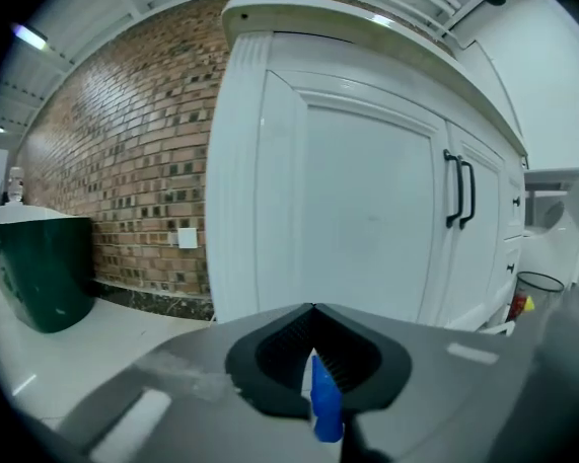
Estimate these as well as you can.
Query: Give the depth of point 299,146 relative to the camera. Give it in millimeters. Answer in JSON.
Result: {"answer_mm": 145}
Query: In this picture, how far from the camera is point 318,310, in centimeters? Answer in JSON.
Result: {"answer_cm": 10}
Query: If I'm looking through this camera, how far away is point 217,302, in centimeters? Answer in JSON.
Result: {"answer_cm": 16}
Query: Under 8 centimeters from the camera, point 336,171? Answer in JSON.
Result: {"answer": false}
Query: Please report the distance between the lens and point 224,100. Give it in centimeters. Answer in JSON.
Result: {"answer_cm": 13}
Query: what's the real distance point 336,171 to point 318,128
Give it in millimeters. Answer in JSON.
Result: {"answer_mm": 53}
